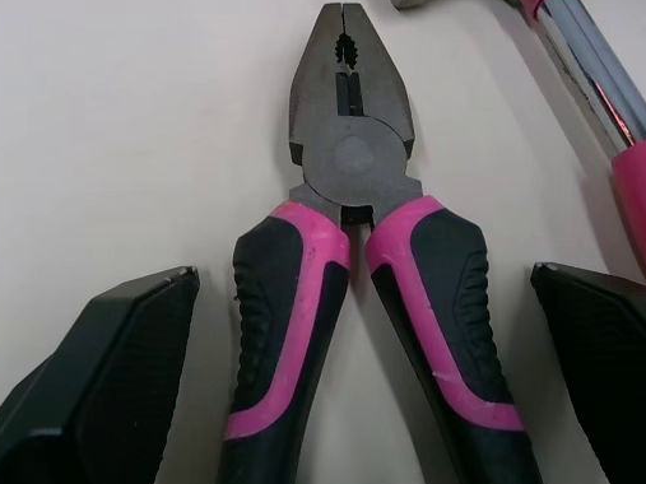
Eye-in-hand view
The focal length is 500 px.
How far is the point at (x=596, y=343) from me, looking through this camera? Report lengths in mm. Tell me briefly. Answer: Looks like 77 millimetres.
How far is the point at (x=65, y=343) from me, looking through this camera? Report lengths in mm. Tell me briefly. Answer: Looks like 65 millimetres.
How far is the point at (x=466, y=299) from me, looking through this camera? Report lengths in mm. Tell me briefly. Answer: Looks like 80 millimetres.
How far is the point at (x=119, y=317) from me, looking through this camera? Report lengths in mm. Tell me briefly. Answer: Looks like 68 millimetres.
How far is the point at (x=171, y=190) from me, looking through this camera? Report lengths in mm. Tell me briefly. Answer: Looks like 114 millimetres.
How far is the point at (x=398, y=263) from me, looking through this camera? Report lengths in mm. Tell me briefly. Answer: Looks like 84 millimetres.
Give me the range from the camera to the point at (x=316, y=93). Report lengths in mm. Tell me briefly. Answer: It's 105 millimetres away.
